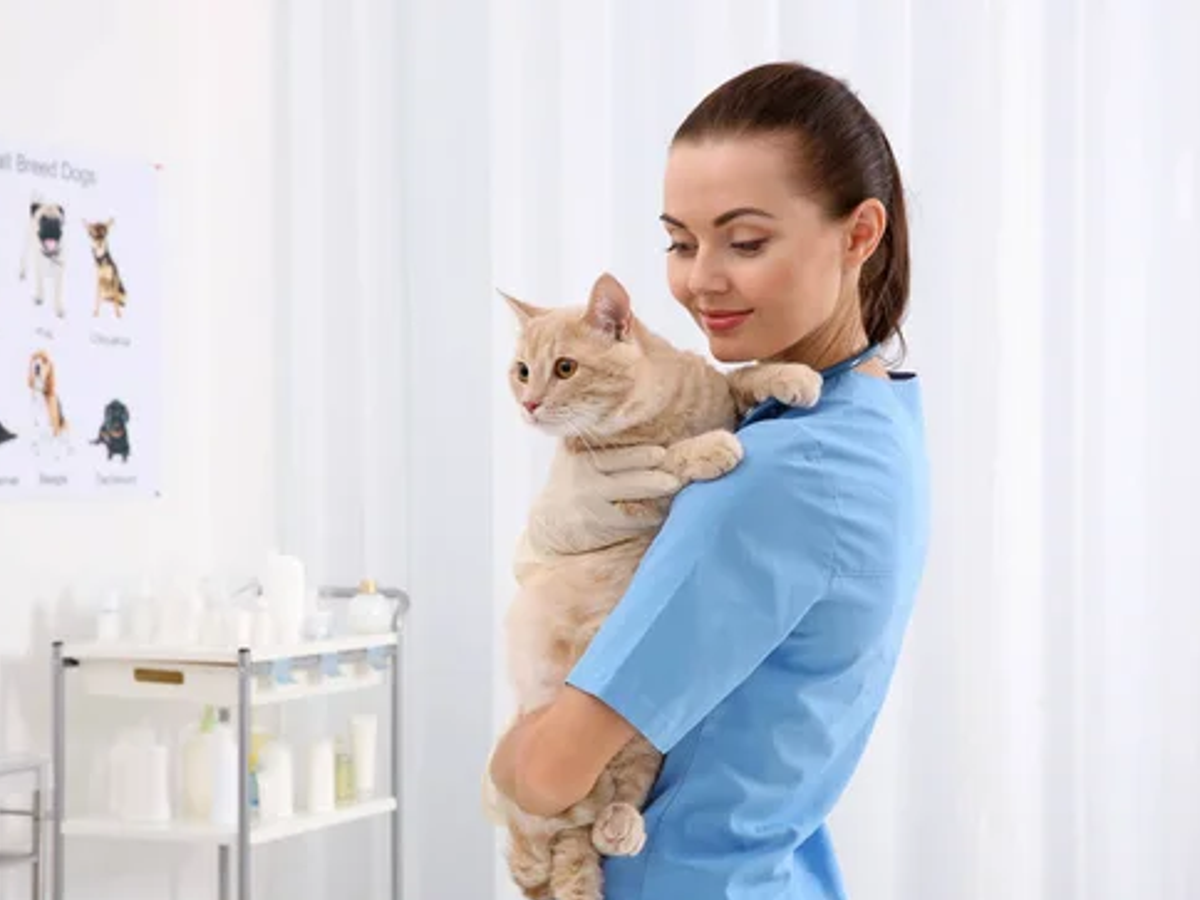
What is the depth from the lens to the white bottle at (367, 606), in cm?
319.7
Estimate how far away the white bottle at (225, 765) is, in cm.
292.4
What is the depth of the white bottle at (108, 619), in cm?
300.0
